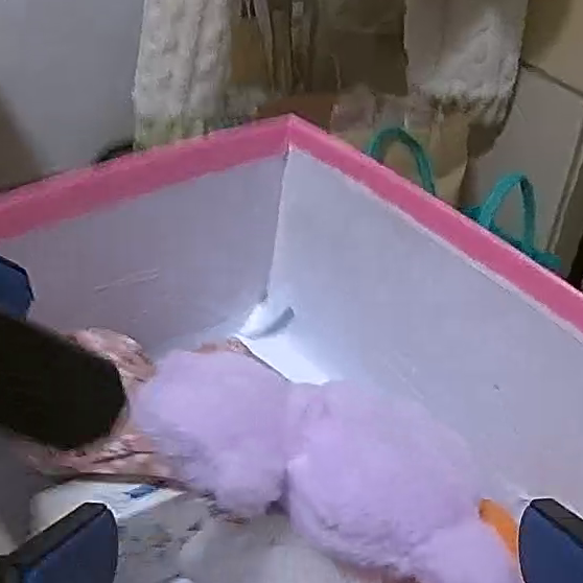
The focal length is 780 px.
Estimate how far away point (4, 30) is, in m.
1.28
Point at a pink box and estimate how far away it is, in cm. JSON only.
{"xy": [272, 235], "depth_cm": 33.7}
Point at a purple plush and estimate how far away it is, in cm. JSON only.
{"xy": [213, 410], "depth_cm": 21.1}
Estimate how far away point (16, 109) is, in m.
1.39
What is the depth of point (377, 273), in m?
0.30
